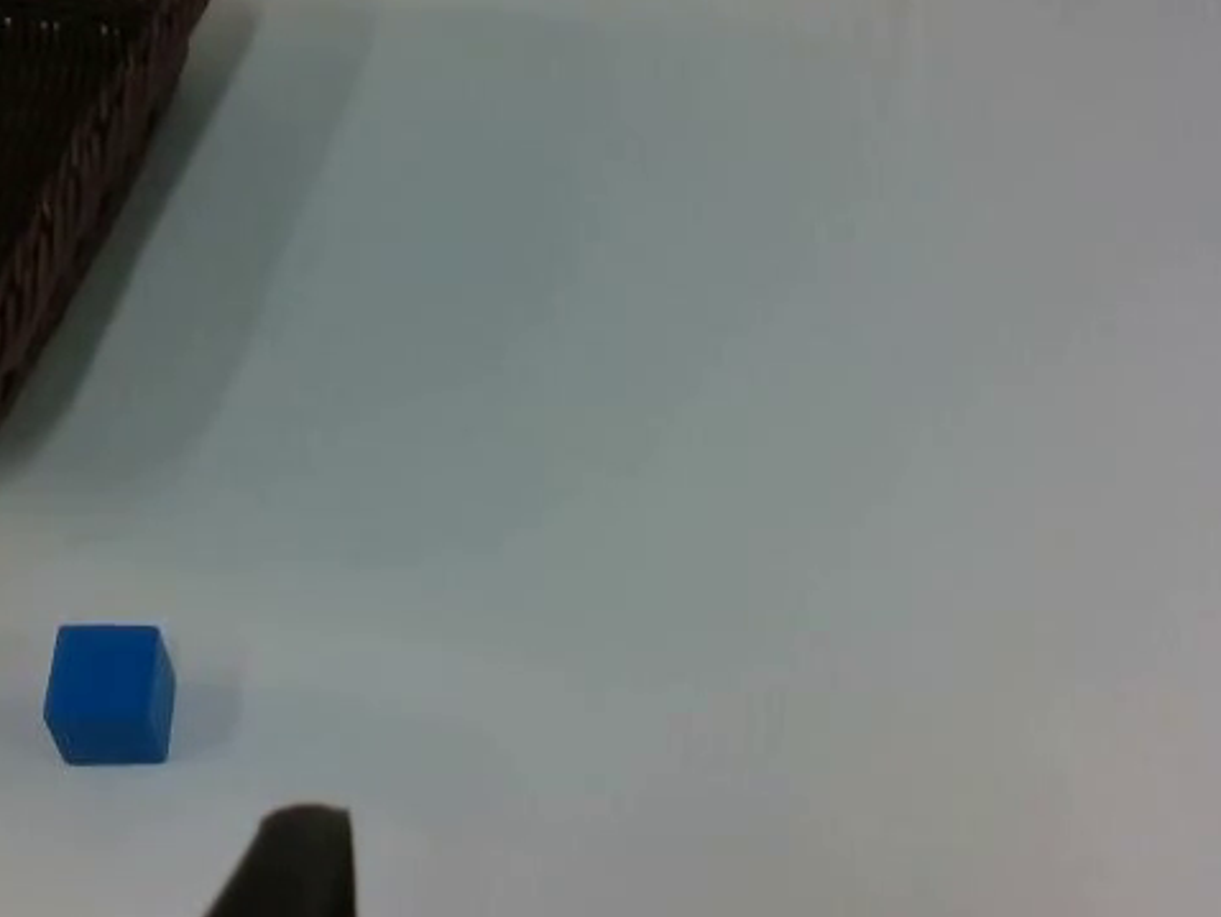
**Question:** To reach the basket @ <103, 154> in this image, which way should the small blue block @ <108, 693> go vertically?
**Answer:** Up

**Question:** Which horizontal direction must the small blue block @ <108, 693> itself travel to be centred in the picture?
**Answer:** Right

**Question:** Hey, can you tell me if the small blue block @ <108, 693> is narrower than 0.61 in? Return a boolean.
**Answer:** False

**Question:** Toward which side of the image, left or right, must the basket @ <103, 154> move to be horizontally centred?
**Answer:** Right

